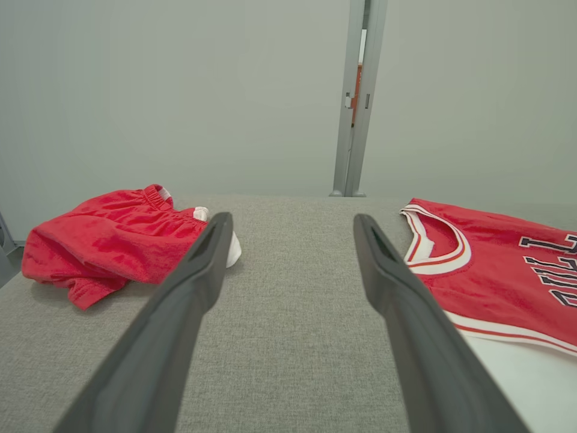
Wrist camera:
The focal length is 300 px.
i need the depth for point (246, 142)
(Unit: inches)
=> Roughly 29.2 inches from the viewpoint.
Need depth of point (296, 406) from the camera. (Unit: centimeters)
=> Close to 20.0 centimeters.
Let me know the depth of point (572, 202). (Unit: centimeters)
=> That's 86.5 centimeters.
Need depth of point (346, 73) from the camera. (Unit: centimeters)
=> Depth: 67.7 centimeters.
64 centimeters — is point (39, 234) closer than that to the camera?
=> yes
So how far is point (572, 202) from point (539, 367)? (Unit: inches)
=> The distance is about 37.1 inches.
